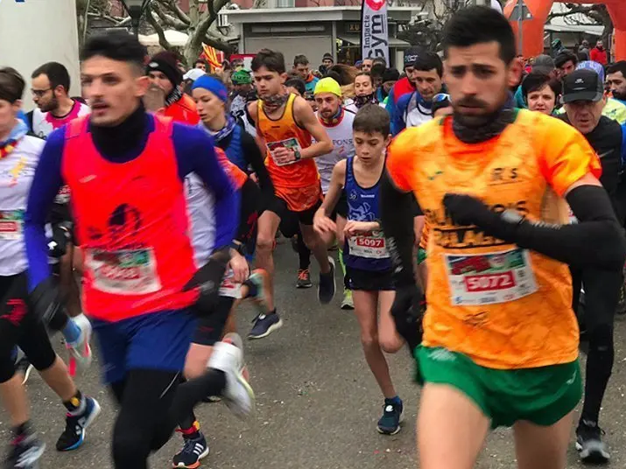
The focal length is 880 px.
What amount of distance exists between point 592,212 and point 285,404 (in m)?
3.16

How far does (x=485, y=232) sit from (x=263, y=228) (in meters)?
4.23

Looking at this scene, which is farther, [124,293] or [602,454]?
[602,454]

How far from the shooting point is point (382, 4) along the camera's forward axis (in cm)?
1333

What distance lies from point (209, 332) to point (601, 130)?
8.90 ft

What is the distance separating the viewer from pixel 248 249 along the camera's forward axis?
5.97m

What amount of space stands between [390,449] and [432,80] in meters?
3.64

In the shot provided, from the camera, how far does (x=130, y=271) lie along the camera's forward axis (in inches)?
125

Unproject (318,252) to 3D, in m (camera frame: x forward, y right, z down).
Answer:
(7.43, 0.04, 0.15)

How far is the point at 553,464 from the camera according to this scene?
2.78m

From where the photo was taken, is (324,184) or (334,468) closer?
(334,468)

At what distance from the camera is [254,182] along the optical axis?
4.93 meters

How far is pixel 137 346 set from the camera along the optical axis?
10.1 ft

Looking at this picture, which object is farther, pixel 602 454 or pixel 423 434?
pixel 602 454

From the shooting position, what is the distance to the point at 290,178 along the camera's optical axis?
24.9ft

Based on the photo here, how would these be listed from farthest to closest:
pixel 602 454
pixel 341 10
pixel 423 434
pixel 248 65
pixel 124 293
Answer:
1. pixel 341 10
2. pixel 248 65
3. pixel 602 454
4. pixel 124 293
5. pixel 423 434

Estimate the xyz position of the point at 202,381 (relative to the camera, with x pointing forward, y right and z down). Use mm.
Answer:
(3299, -412, 551)

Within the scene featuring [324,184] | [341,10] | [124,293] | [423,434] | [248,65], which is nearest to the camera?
[423,434]

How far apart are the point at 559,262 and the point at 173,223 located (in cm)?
136

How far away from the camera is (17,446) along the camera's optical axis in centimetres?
401

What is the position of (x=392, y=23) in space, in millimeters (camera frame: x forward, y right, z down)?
(32949, 2961, -7863)

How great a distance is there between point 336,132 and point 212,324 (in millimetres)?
5090

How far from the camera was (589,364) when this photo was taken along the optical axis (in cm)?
428
